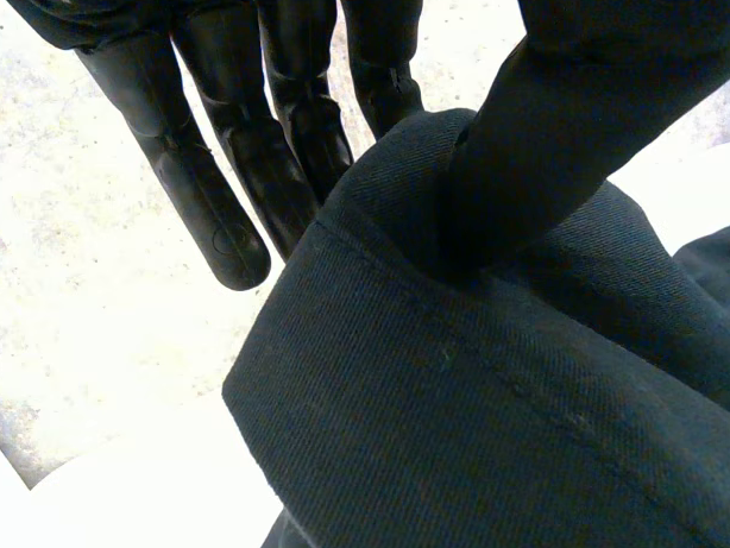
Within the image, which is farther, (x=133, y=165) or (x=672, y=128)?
(x=672, y=128)

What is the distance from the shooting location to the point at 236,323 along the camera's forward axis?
2.075ft

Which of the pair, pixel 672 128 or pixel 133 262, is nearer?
pixel 133 262

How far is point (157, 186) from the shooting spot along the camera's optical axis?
1.888 ft

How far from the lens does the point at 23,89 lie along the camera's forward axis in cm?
51.9

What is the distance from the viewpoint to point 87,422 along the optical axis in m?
0.59

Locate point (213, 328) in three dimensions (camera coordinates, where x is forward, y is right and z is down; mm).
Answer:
(623, -203, 74)

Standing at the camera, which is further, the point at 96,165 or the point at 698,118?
the point at 698,118

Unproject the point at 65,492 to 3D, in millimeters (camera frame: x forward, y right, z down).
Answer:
(521, -339, 248)

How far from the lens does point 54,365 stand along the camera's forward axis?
57.2 centimetres

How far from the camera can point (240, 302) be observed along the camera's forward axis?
2.063 ft

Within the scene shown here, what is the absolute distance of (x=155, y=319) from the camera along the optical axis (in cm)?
59.9

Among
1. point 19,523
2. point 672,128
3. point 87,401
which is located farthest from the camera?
point 672,128

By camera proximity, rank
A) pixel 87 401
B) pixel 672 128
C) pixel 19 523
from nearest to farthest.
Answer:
1. pixel 19 523
2. pixel 87 401
3. pixel 672 128

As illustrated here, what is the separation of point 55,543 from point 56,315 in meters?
0.26

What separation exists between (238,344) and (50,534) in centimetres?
28.1

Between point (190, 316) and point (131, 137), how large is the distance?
233 millimetres

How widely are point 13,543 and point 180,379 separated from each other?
23.0 centimetres

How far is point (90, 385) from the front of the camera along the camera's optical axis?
1.930ft

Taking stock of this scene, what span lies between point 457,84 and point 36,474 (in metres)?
0.77

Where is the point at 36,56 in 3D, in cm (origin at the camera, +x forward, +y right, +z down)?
(51.7, -36.5, -24.2)

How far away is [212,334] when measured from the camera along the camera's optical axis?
2.048ft

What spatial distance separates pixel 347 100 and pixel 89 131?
12.52 inches
